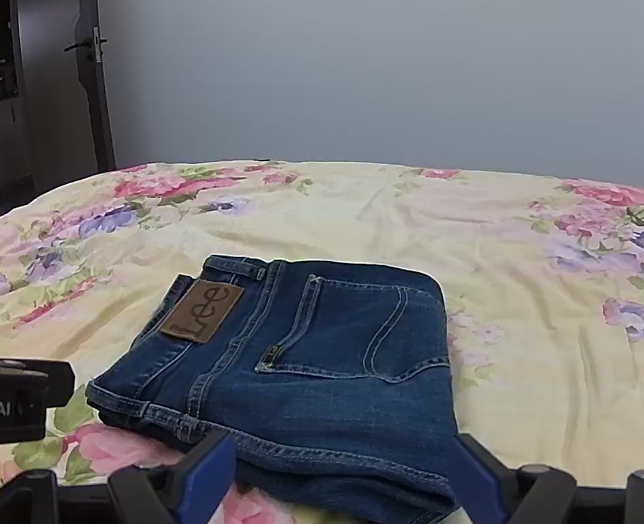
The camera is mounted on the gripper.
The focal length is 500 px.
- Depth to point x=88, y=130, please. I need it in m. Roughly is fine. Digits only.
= 2.26
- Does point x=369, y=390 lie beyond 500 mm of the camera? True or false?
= False.
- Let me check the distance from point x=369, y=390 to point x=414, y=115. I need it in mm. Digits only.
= 1771
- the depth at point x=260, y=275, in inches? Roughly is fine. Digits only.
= 19
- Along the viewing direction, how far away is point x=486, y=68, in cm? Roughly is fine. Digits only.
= 178
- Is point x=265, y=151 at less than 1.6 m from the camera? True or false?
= False.
